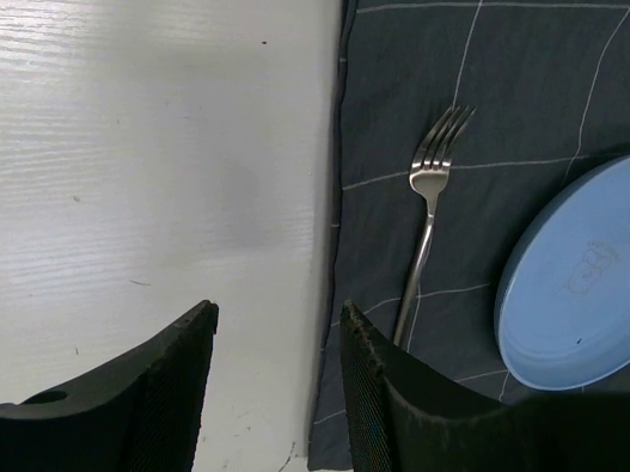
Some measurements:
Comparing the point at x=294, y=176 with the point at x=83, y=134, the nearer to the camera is the point at x=83, y=134.
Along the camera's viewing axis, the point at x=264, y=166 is 25.1 cm out.
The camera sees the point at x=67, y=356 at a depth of 25.7 cm.
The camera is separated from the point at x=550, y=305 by 37.1 cm.
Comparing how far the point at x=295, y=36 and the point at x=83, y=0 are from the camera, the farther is the point at x=295, y=36.
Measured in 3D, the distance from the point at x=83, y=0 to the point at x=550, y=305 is 36.5 cm.
